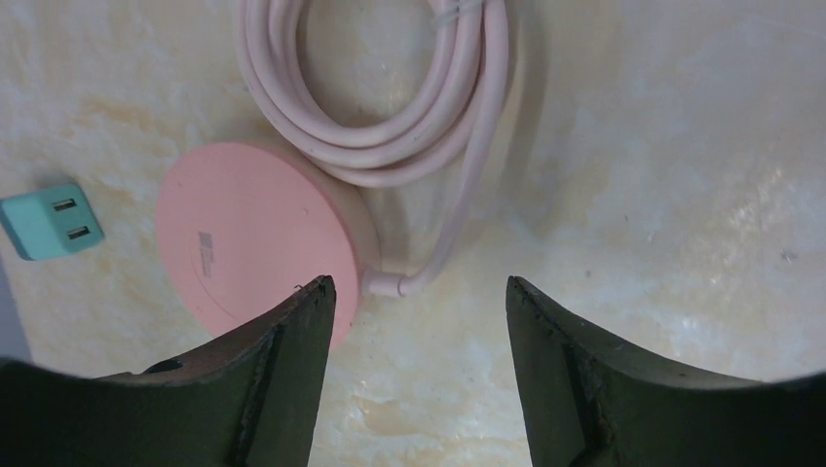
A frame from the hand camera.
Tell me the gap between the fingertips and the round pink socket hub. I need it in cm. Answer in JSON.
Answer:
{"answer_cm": 8}
